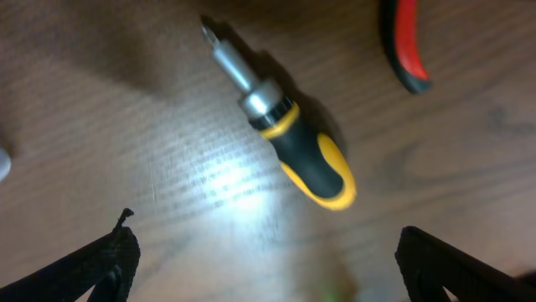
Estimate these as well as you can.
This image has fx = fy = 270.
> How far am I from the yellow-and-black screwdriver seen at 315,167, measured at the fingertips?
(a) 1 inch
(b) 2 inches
b
